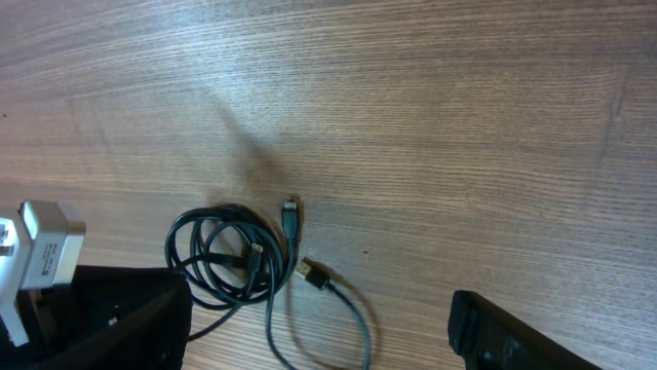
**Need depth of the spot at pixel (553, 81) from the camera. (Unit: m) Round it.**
0.21m

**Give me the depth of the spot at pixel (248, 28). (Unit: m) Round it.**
0.26m

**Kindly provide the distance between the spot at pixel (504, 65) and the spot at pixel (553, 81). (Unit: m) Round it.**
0.03m

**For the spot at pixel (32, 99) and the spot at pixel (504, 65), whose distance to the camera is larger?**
The spot at pixel (32, 99)

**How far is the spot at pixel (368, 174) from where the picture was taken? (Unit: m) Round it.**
0.27m

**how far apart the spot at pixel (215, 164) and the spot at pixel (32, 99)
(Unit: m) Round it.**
0.25m

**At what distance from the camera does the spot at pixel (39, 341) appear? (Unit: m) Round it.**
0.19m

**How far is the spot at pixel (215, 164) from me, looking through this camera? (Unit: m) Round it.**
0.32m

